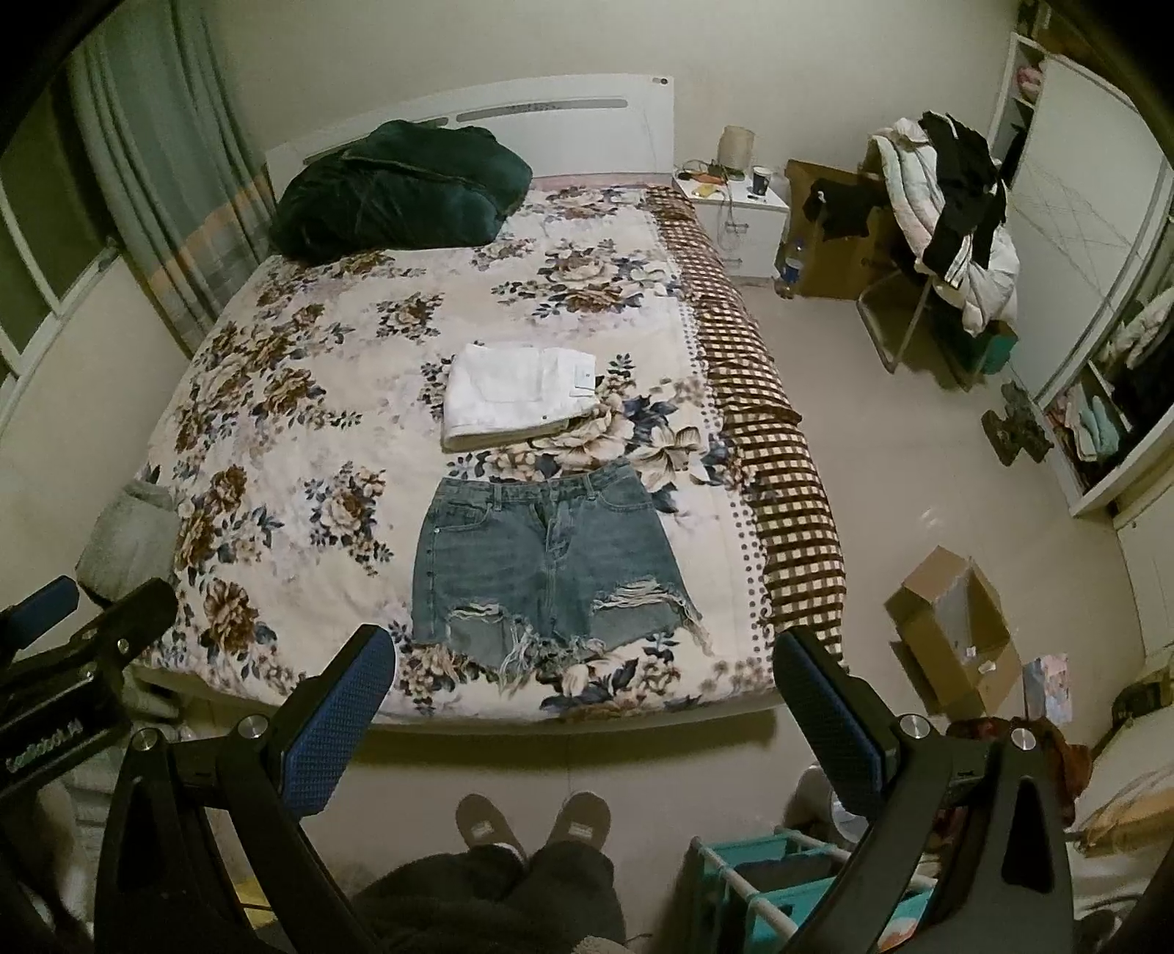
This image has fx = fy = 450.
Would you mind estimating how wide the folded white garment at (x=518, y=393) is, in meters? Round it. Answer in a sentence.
The real-world width of the folded white garment at (x=518, y=393) is close to 0.31 m.
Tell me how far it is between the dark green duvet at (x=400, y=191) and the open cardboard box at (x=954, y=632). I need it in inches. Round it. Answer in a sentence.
Measured in 3D, the distance from the dark green duvet at (x=400, y=191) to the open cardboard box at (x=954, y=632) is 86 in.
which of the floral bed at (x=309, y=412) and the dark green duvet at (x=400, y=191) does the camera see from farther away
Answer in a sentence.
When the floral bed at (x=309, y=412) and the dark green duvet at (x=400, y=191) are compared by camera distance, the farther is the dark green duvet.
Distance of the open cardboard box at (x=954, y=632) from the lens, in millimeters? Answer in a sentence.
From the viewpoint of this photo, the open cardboard box at (x=954, y=632) is 903 mm away.
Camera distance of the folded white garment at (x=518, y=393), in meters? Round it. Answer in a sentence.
The folded white garment at (x=518, y=393) appears at a camera distance of 0.88 m.
